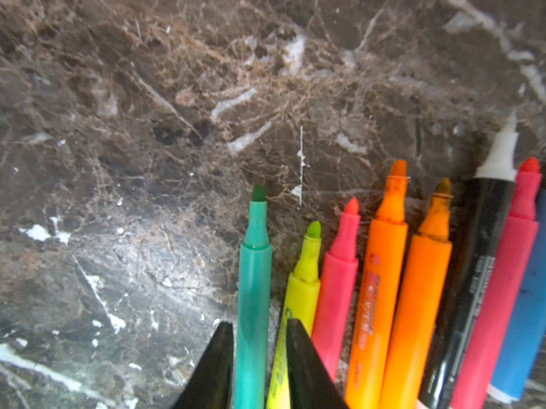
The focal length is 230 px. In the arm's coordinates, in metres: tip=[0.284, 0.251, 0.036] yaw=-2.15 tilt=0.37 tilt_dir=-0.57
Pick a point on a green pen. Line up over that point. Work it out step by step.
Green pen: pixel (254, 269)
Spot straight below the gripper: (260, 322)
Gap right in the picture ≈ -0.003 m
Gap up in the picture ≈ 0.023 m
Picture right, in the arm's axes = (cos(yaw), sin(yaw)) = (cos(-2.15), sin(-2.15)) = (-0.547, -0.837)
Picture up, in the arm's axes = (-sin(yaw), cos(yaw)) = (0.837, -0.547)
Move = gap right · picture right + gap up · picture up = -0.003 · (-0.547, -0.837) + 0.023 · (0.837, -0.547) = (0.021, -0.010) m
Goal = tip + move = (0.284, 0.251) + (0.021, -0.010) = (0.305, 0.241) m
Length of the move = √(0.021² + (-0.010)²) = 0.023 m
Lined up before moving (within 0.02 m)? 0.023 ≥ 0.02, so no
